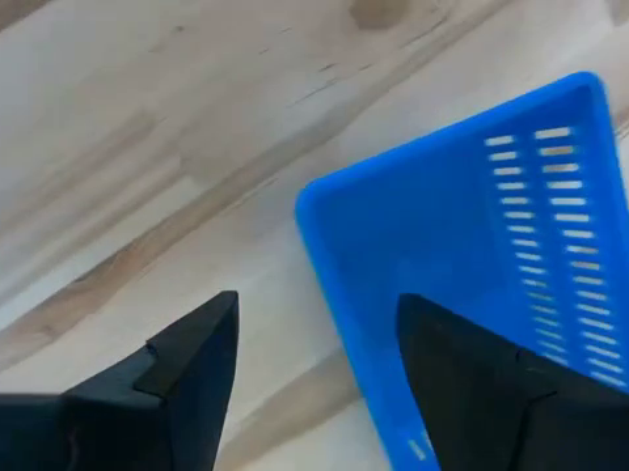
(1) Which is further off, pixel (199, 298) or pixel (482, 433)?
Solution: Pixel (199, 298).
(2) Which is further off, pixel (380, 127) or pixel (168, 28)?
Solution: Pixel (380, 127).
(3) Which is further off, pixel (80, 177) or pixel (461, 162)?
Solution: Pixel (461, 162).
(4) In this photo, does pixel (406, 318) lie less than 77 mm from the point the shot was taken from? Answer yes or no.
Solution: No.
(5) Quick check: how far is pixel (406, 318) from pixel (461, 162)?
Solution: 123 mm.
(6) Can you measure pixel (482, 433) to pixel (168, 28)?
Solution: 168 mm.
